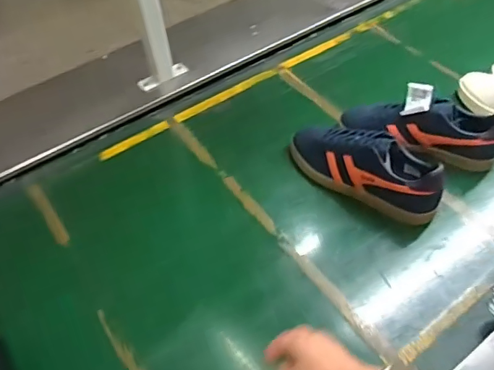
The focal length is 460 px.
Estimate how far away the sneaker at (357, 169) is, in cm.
80.6
